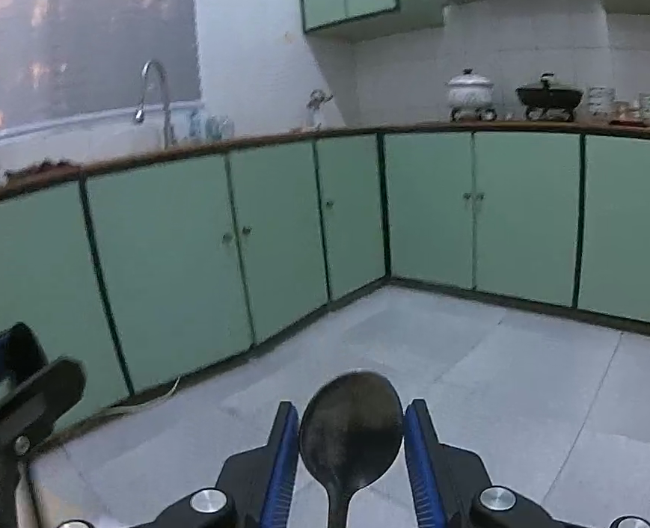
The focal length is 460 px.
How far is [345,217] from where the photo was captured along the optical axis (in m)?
1.99

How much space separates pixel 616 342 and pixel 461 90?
1.28 meters

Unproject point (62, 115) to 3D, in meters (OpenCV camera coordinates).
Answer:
(-1.037, -0.598, 1.531)

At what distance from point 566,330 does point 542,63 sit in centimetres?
132.1

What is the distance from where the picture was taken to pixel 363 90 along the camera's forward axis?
273.1 cm

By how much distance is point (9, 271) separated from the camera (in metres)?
1.02

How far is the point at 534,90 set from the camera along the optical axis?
169.3cm

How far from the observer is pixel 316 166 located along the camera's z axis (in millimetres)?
1812

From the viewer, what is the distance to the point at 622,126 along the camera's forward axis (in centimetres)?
134.4

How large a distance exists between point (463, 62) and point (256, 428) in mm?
2081

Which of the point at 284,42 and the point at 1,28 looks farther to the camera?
the point at 284,42

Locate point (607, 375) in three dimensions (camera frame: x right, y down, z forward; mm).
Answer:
(915, 349, 1253)

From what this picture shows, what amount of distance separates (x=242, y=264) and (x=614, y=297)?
140.8 cm

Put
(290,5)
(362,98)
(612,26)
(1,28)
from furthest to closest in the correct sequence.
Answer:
(362,98)
(290,5)
(612,26)
(1,28)

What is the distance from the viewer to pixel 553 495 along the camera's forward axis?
84.1cm

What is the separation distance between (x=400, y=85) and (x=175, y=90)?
4.334 ft

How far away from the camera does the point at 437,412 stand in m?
1.22

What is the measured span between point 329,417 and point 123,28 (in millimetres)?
2044

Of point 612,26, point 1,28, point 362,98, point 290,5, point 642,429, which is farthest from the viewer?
point 362,98

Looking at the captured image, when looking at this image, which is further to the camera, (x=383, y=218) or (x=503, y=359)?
(x=383, y=218)

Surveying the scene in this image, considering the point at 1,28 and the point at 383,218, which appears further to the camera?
the point at 383,218

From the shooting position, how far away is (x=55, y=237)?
1.12m

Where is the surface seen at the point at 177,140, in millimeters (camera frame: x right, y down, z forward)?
(-642, -539, 1879)
